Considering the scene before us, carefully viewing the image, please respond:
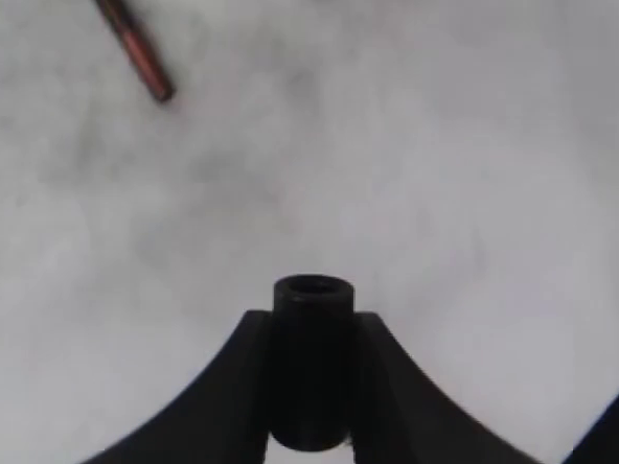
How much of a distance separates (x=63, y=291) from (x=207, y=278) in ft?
0.183

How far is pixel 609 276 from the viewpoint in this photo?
25.3 cm

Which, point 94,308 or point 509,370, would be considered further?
point 509,370

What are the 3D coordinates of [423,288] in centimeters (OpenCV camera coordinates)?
(5.2, 2.6, 23.5)

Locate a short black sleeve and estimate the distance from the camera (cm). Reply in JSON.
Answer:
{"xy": [314, 385], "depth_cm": 10.4}

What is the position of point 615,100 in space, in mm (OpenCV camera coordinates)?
(149, -64, 253)

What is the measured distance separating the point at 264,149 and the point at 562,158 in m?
0.143

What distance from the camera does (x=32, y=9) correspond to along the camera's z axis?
0.201 metres

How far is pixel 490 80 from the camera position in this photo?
24.0 centimetres

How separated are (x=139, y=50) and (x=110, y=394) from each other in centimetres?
13.7

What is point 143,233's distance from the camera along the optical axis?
211 mm

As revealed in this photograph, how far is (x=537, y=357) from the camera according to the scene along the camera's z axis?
0.246 meters

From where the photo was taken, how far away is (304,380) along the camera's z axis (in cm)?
10.4

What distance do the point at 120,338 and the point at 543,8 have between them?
0.790 feet

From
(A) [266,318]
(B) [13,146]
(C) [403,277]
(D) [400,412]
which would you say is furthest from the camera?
(C) [403,277]

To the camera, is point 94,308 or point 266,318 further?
point 94,308

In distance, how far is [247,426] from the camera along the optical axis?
0.255 ft

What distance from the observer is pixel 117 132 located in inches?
8.21
